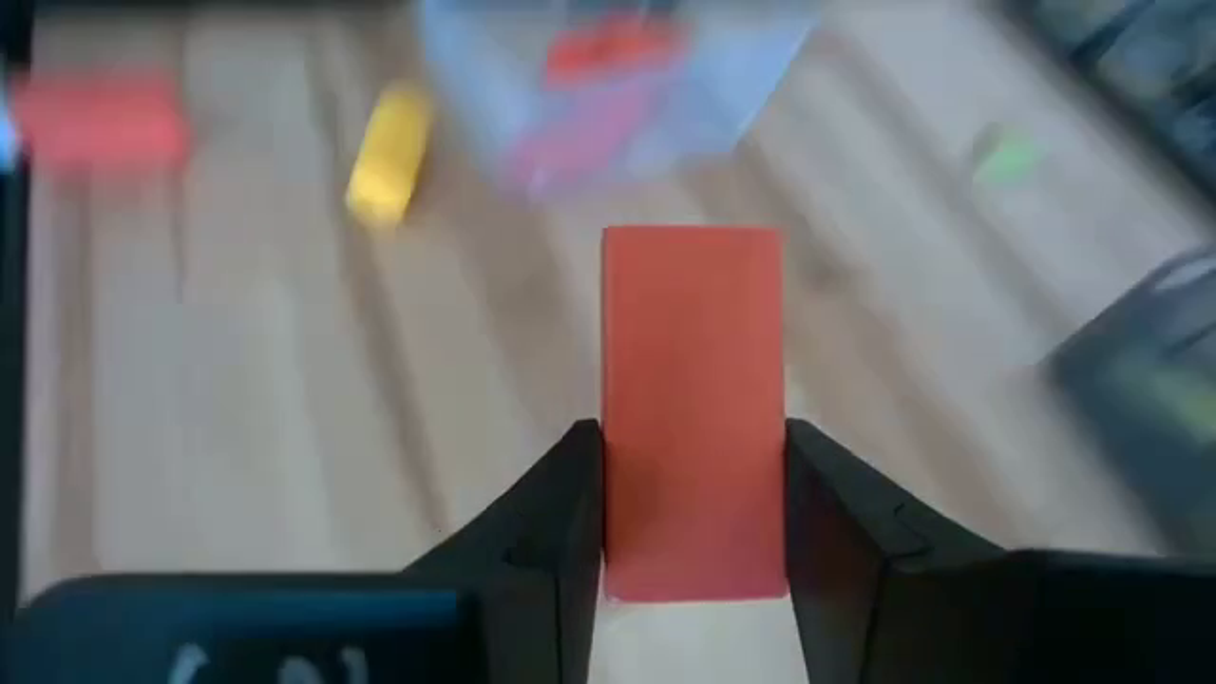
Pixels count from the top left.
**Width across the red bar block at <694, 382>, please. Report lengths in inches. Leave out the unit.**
1.2

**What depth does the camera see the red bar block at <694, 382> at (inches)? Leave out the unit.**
4.0

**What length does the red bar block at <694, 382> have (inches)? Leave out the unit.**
2.4

